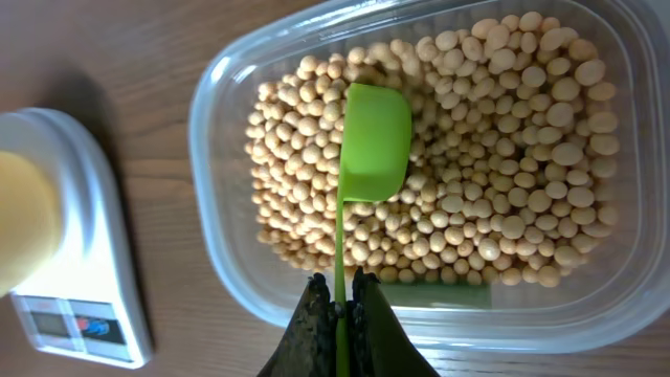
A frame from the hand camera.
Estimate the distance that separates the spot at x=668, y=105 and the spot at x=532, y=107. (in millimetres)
roughly 32mm
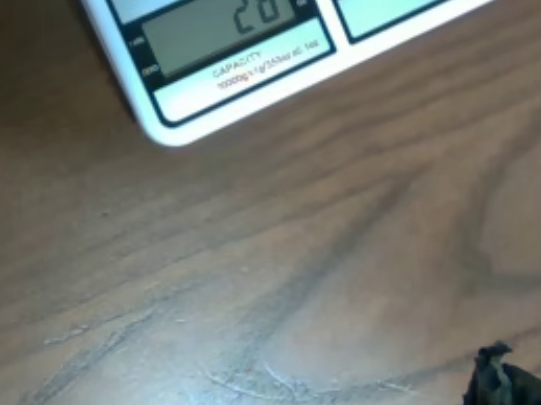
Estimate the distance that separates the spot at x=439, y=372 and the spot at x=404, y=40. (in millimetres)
roughly 125mm
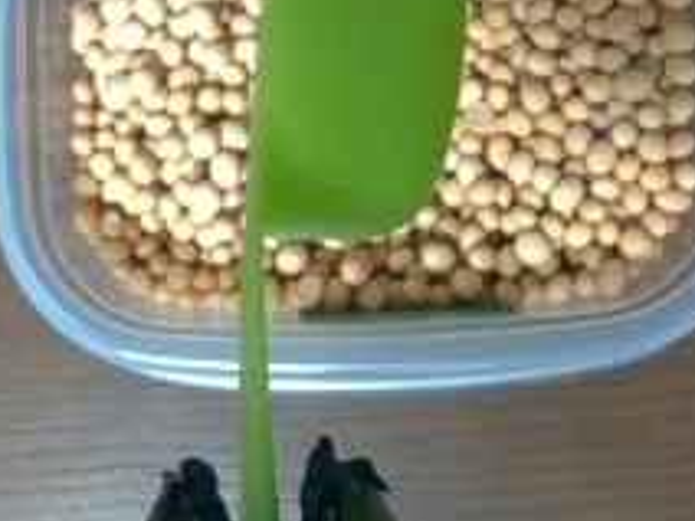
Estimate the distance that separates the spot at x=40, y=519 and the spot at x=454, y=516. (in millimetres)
roughly 113mm
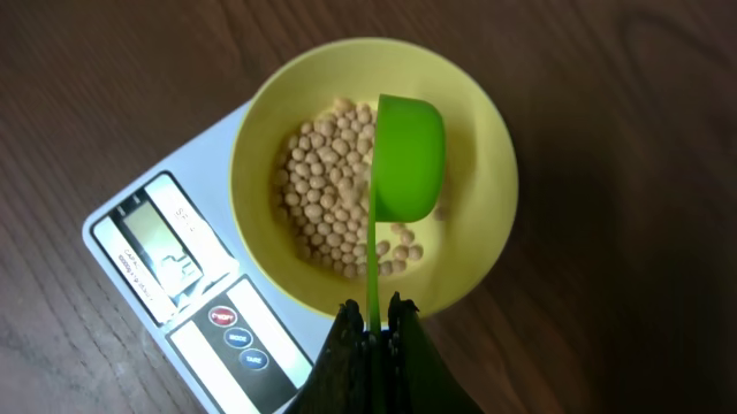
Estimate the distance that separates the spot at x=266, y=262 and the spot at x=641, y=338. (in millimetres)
roughly 250mm
